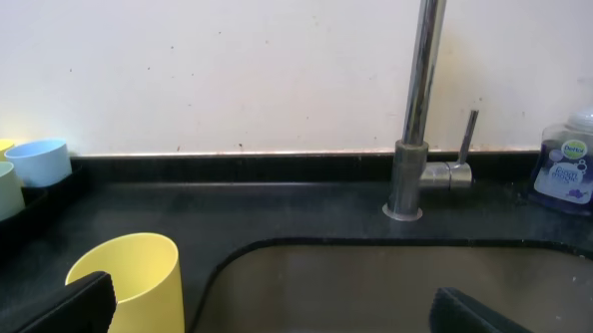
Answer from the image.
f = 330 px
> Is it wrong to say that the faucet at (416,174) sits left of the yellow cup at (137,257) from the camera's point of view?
yes
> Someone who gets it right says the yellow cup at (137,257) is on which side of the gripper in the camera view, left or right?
left
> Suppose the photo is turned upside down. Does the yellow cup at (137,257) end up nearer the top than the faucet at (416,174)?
yes
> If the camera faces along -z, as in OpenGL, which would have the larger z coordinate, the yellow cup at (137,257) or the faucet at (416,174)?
the yellow cup
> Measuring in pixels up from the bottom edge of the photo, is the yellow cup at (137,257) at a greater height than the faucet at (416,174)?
no
